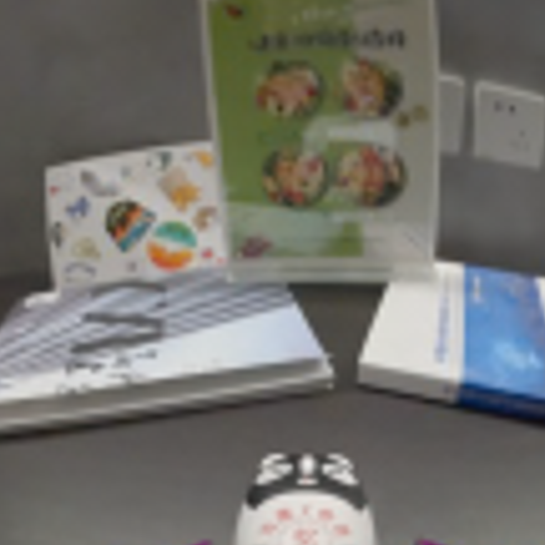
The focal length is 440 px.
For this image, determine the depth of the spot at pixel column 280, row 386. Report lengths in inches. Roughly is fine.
Roughly 12 in
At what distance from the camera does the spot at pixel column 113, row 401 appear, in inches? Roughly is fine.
Roughly 11 in
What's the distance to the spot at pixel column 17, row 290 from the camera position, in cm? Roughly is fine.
Roughly 52 cm
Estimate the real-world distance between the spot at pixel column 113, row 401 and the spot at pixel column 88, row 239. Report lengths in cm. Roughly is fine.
Roughly 26 cm
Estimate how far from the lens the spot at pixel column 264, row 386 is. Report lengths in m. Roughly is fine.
Roughly 0.29 m
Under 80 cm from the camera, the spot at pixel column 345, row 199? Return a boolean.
True
